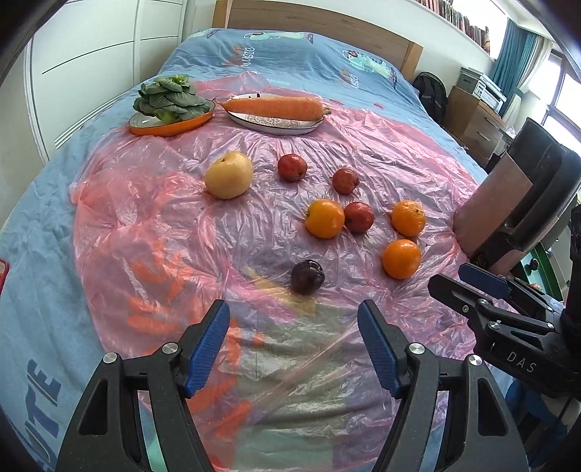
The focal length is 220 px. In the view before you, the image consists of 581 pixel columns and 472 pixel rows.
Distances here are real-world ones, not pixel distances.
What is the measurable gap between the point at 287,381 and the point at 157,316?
4.02 inches

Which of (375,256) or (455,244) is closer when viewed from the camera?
(375,256)

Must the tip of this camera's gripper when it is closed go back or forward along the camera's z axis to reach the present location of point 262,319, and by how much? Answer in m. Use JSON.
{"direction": "forward", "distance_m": 0.024}

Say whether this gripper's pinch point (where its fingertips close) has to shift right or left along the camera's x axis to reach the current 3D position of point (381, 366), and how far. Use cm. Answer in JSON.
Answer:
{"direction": "right", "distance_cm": 3.5}

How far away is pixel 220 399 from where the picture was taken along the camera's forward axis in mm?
113

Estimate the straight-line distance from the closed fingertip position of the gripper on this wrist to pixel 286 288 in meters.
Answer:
0.04

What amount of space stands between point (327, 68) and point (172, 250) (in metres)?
1.08

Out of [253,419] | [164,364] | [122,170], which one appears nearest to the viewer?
[164,364]

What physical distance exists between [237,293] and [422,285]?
0.18 metres

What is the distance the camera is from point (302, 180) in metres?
0.26

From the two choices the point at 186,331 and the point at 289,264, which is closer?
the point at 186,331

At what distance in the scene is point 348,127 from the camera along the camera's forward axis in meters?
0.40

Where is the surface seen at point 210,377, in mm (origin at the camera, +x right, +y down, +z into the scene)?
(-53, 87, 121)

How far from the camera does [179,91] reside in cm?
27.8

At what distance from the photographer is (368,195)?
26.1cm

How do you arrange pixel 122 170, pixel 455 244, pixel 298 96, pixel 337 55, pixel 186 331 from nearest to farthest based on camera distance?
pixel 186 331 → pixel 122 170 → pixel 455 244 → pixel 298 96 → pixel 337 55

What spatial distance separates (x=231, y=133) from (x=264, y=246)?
210 millimetres

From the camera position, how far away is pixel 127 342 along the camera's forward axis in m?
0.12

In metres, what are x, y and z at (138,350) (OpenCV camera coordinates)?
(-0.106, 0.074, 0.116)

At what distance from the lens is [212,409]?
108 millimetres

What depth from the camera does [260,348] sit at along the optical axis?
14.1 centimetres

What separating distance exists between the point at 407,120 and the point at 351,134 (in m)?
0.50

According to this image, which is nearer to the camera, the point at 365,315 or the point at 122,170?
the point at 365,315

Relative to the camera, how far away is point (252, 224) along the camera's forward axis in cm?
20.3

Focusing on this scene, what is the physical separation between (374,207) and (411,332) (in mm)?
148

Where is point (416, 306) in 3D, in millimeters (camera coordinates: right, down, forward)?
(118, 58, 182)

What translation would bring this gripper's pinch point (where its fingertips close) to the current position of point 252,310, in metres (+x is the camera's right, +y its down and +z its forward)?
(-0.028, 0.013, 0.026)
